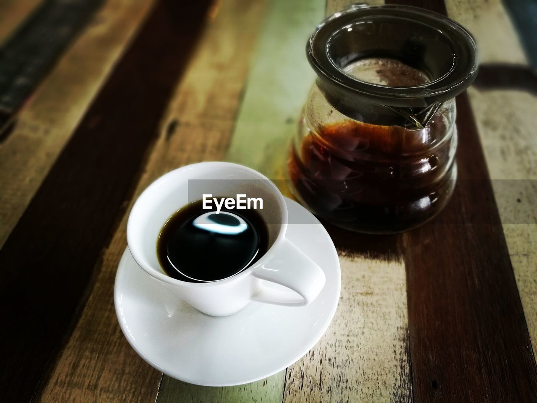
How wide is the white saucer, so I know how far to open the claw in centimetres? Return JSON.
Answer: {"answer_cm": 11.8}
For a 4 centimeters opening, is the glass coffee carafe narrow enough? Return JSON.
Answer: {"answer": false}
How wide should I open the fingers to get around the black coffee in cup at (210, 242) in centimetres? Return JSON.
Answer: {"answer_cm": 6.7}
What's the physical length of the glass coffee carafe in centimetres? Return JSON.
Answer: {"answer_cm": 14.4}
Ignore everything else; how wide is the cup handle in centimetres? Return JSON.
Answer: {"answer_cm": 3.5}
